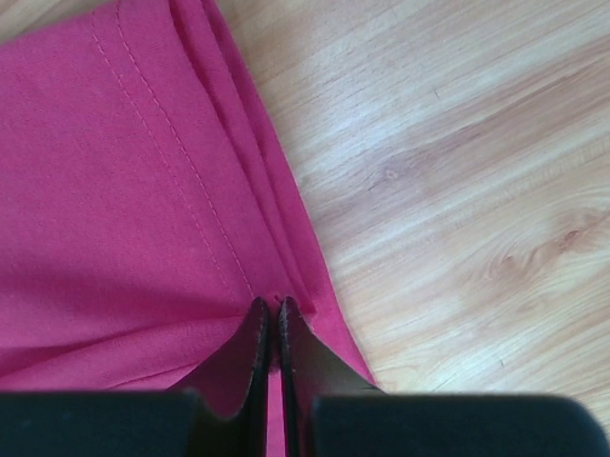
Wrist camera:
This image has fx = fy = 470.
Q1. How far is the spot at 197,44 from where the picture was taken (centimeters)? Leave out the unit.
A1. 12.6

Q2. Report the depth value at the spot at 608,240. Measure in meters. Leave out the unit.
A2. 0.171

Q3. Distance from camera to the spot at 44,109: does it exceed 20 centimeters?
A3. no

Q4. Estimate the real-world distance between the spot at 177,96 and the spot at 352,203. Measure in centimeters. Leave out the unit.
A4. 6.3

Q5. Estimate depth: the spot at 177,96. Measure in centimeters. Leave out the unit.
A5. 13.0

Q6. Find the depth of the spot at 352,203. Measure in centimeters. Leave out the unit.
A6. 15.5

